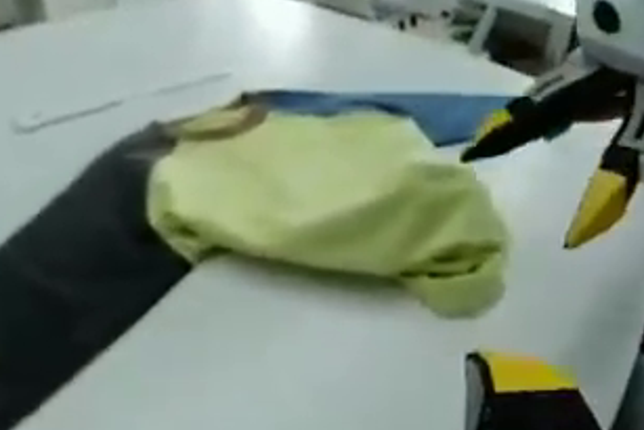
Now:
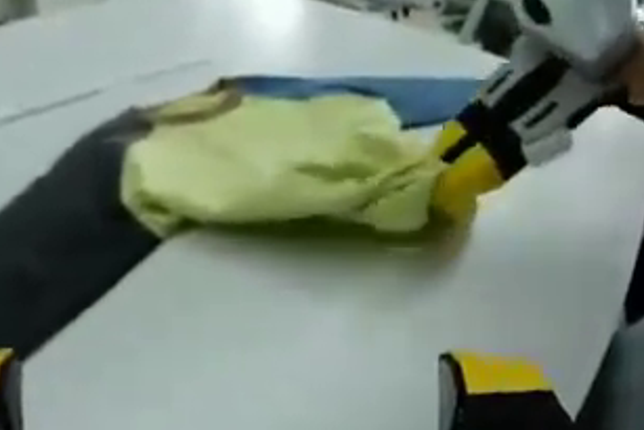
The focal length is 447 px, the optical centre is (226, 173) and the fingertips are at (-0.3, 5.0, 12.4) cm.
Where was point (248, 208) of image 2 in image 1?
[279, 232]
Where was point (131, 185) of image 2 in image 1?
[158, 206]
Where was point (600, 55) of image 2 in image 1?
out of view
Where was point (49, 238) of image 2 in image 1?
[76, 256]
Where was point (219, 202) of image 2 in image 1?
[249, 226]
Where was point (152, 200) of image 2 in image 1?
[181, 223]
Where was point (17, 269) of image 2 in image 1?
[46, 290]
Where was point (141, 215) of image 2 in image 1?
[170, 238]
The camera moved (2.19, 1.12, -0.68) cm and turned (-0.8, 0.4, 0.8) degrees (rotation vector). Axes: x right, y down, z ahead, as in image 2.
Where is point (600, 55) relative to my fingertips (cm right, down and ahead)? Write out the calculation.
Match in image 1: out of view, so can't triangulate
Estimated depth ≈ 17.2 cm
Right of the camera ≈ 20.4 cm
Down from the camera ≈ -6.4 cm
Offset = (right, down, depth) − fingertips = (20.4, -6.4, 17.2) − (-0.3, 5.0, 12.4) = (20.7, -11.4, 4.8) cm
If I closed now, would that point be between the fingertips? no
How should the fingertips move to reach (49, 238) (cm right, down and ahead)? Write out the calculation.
Match in image 1: (76, 256)
Lens distortion: too large to triangulate
Estimated depth ≈ 30.4 cm
Right of the camera ≈ -12.9 cm
Down from the camera ≈ 4.7 cm
Offset = (right, down, depth) − fingertips = (-12.9, 4.7, 30.4) − (-0.3, 5.0, 12.4) = (-12.6, -0.3, 18.0) cm
If I closed now, would that point be between the fingertips? no
